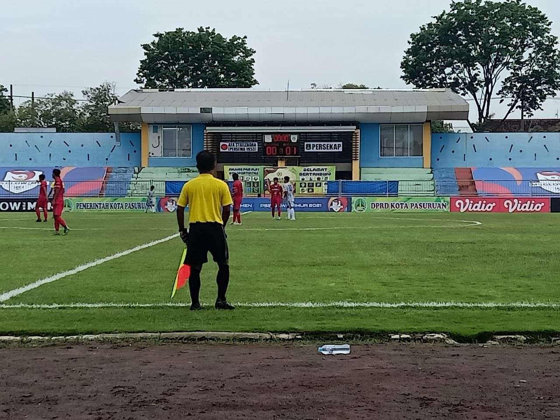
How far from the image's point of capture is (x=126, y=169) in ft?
177

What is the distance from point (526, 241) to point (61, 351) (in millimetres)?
13962

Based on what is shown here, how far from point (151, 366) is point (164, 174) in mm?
47768

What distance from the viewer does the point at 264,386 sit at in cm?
557

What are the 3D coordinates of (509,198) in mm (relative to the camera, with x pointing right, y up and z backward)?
(12322, 600, -40750)

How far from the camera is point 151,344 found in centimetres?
711

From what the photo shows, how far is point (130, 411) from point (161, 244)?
12.9 meters

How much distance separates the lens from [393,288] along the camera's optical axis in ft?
34.3

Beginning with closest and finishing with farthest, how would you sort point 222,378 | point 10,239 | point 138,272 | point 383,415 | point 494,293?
1. point 383,415
2. point 222,378
3. point 494,293
4. point 138,272
5. point 10,239

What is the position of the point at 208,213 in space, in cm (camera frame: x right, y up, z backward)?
(-84, -4, -884)

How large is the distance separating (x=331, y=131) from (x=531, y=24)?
23.9 m

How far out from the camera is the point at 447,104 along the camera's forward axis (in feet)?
171

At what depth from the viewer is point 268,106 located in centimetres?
5319

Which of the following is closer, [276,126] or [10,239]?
[10,239]

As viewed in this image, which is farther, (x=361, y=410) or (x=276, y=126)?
(x=276, y=126)

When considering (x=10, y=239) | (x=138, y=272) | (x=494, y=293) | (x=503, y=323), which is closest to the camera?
(x=503, y=323)

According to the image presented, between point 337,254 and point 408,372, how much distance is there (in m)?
9.28

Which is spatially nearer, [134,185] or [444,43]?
[134,185]

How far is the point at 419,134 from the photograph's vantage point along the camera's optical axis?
5425 cm

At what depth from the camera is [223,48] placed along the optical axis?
68.9 m

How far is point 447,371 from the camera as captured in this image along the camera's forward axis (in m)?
6.00

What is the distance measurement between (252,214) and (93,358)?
3067 centimetres

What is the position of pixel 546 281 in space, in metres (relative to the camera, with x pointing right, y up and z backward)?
(3.89, -1.04, -11.04)
